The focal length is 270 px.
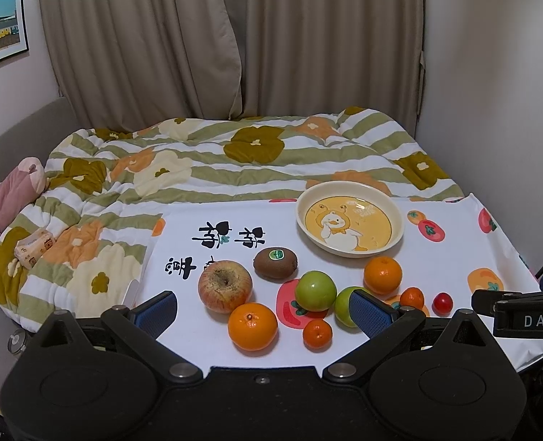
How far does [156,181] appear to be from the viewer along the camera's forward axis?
97.7 cm

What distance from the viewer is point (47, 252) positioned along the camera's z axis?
0.657 m

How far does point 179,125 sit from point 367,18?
3.877ft

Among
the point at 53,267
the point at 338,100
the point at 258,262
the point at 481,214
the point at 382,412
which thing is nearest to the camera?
the point at 382,412

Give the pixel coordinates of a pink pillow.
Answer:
(11, 198)

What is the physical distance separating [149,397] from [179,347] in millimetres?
318

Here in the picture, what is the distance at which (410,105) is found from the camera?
1.330 metres

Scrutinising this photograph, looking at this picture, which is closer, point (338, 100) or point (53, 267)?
point (53, 267)

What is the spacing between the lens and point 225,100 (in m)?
1.267

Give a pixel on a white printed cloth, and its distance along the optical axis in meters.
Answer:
(339, 349), 0.312 meters

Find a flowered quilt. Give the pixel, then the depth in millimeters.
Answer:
(195, 162), 1034 millimeters

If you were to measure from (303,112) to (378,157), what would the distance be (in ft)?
2.178

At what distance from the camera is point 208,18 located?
972 mm

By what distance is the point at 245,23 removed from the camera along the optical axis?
3.507 ft

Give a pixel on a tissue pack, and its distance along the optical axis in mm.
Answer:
[34,248], 624 mm

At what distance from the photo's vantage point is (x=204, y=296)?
0.326 meters

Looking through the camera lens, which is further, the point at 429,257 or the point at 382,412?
the point at 429,257

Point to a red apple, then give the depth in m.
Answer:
(225,286), 0.330 m

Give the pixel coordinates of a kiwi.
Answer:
(275,264)

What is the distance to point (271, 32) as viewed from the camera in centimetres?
114.0

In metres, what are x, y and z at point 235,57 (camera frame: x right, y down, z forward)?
(-0.162, -0.774, 1.091)

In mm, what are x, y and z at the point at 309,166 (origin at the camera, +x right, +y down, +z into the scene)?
(142, -200, 977)

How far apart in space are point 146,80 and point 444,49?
160.0 cm
